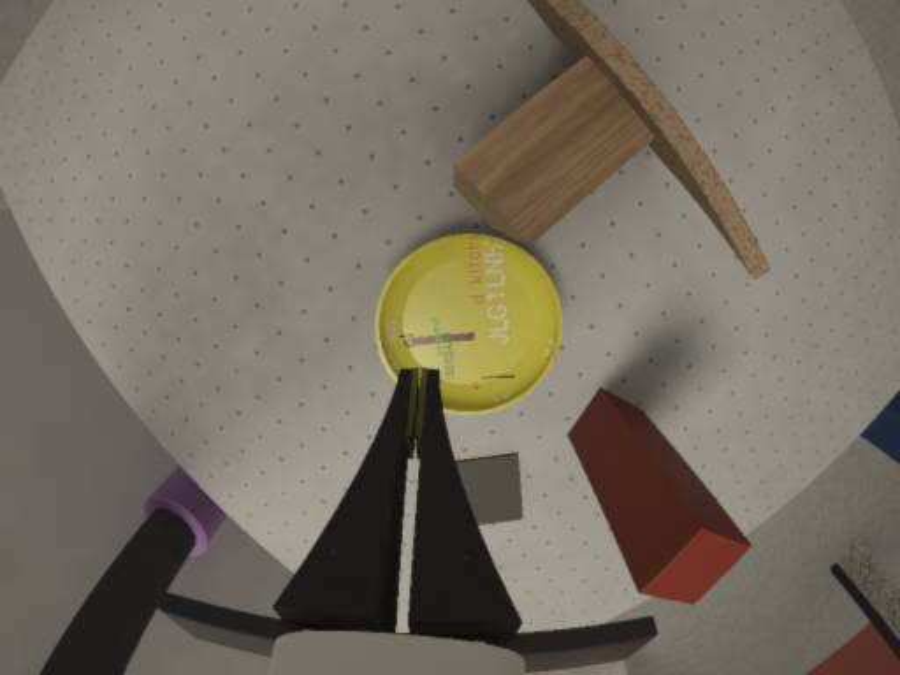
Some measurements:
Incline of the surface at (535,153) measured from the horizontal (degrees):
0
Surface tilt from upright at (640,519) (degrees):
0
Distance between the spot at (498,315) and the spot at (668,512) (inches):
7.4
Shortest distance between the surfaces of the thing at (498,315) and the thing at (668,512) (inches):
2.2
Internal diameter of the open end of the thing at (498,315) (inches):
5.2
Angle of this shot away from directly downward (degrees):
17
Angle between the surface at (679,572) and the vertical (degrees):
90
